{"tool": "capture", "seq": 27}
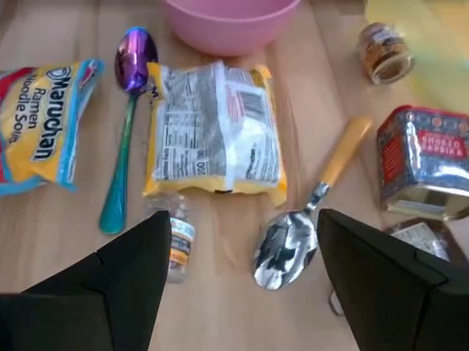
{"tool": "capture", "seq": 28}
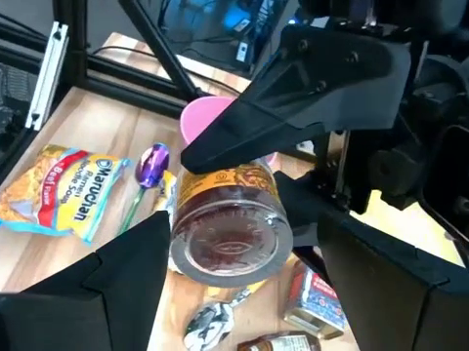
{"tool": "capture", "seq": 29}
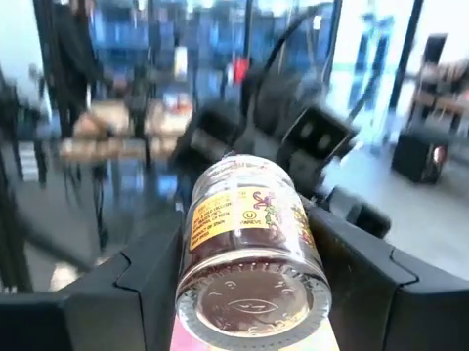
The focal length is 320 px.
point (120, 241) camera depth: 2.022 m.
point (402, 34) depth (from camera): 4.034 m.
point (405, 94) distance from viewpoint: 4.159 m.
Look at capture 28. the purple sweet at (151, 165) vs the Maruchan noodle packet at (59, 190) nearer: The Maruchan noodle packet.
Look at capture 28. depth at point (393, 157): 0.138 m.
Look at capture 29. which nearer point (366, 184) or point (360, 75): Point (366, 184).
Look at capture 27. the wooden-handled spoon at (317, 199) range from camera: 0.263 m.
